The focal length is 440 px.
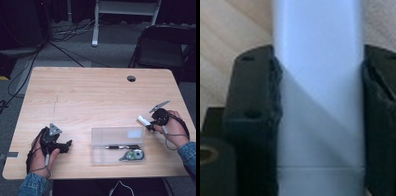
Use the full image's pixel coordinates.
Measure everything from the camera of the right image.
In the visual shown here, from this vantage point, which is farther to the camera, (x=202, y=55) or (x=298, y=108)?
(x=202, y=55)

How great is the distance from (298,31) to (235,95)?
0.054 feet

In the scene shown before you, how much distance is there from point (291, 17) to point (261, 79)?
0.01 m

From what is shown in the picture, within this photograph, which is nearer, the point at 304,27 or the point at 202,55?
the point at 304,27

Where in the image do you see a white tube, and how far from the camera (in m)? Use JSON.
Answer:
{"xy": [316, 11], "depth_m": 0.078}

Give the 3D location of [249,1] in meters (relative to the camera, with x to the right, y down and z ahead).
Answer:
(-0.013, -0.025, 0.112)

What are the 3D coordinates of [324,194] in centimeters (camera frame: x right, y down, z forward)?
(0.4, 1.7, 7.9)

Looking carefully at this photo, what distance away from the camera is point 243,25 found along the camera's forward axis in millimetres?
112

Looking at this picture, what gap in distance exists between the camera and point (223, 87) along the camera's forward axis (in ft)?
0.36

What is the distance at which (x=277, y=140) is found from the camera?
0.261 ft

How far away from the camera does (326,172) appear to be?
7.9cm

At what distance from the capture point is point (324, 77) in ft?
0.26

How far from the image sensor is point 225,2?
0.11m

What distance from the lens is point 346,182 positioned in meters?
0.08

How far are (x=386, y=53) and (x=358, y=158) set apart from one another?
2.2 cm

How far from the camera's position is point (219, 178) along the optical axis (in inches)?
2.48
